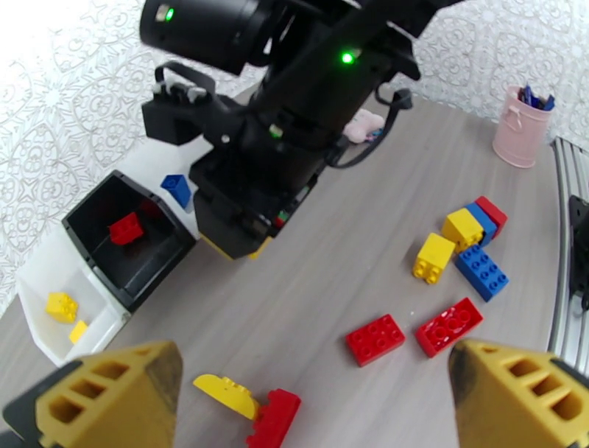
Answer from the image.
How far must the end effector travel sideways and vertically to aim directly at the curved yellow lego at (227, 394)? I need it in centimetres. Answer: About 7.3 cm to the left and 15.6 cm down.
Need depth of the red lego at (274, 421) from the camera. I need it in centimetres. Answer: The camera is 20.5 cm from the red lego at (274, 421).
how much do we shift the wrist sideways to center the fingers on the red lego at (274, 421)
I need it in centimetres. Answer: It's 3.0 cm to the left.
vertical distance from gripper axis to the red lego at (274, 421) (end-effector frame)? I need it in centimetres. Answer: Just 16.0 cm down.
